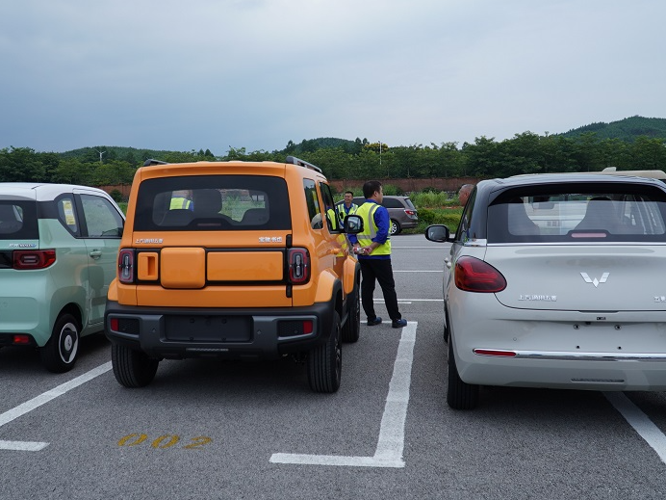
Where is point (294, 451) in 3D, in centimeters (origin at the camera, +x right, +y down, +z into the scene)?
(-24, 126, 411)

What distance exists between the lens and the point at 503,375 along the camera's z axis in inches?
172

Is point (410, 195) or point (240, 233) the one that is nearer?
point (240, 233)

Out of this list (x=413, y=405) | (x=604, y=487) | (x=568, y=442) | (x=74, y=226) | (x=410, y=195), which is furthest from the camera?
(x=410, y=195)

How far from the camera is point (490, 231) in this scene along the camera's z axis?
4673 millimetres

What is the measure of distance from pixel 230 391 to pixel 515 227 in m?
2.64

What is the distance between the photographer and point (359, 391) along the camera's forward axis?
5485 mm

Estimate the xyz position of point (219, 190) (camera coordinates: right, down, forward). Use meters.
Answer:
(-0.87, -0.46, 4.94)

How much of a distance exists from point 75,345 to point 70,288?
60cm

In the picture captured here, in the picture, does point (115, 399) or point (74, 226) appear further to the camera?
point (74, 226)

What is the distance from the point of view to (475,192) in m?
5.38

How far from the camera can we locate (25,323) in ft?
18.2

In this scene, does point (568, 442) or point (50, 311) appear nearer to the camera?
point (568, 442)

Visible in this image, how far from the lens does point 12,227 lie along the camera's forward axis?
5702mm

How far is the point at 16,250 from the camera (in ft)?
18.5

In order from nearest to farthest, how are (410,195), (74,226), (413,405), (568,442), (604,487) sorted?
(604,487) < (568,442) < (413,405) < (74,226) < (410,195)

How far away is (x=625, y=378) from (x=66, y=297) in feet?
15.2

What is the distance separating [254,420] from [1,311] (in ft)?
8.44

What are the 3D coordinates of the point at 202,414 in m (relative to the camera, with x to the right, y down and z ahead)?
(-0.97, 1.22, 4.83)

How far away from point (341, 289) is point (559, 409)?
1.93 metres

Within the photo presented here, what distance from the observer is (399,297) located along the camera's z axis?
10920 mm

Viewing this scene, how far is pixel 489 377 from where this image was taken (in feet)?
14.5

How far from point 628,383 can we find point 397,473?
1594 mm
